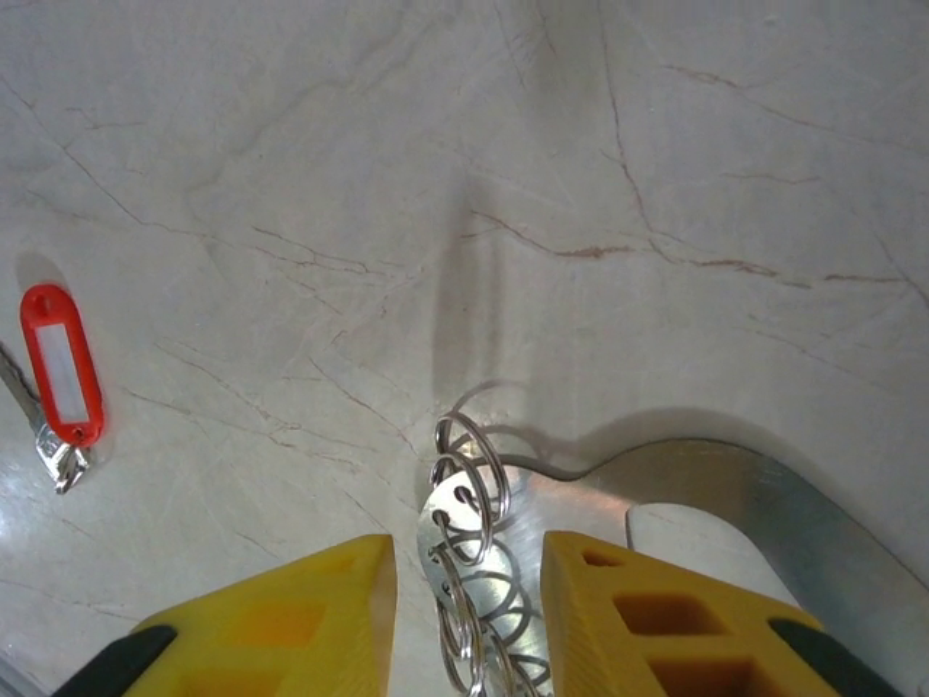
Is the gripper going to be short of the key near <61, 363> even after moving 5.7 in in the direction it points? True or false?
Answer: False
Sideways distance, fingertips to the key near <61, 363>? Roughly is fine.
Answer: Left: 12 cm
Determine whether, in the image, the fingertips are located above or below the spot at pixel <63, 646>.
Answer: Above
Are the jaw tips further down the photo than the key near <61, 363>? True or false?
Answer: True
